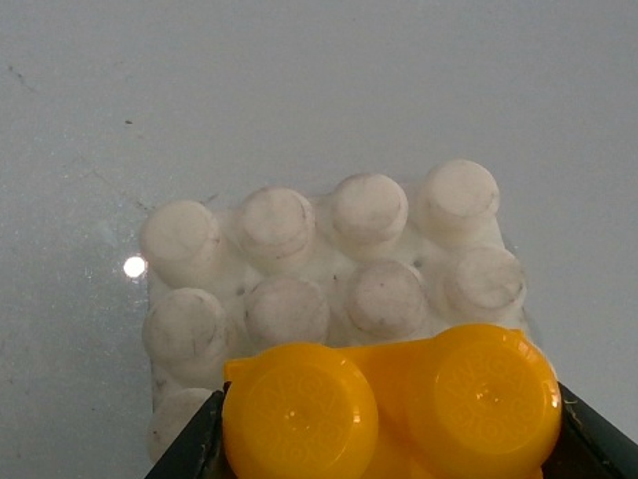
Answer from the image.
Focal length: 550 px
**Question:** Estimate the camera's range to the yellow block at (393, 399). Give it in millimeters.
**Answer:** The depth is 95 mm.

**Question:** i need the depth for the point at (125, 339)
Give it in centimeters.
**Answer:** Close to 19.0 cm.

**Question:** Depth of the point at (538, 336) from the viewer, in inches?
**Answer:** Maybe 7.3 in.

